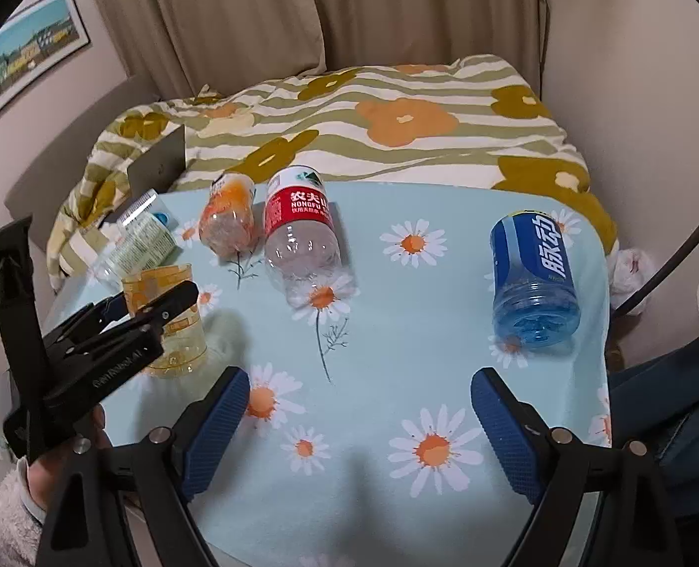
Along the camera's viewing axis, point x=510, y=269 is 7.4 inches out.
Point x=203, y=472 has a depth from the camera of 2.7 inches.
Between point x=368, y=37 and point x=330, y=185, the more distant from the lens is point x=368, y=37.
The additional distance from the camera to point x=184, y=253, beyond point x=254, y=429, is 5.4 inches.
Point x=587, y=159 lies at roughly 27.3 inches from the camera.
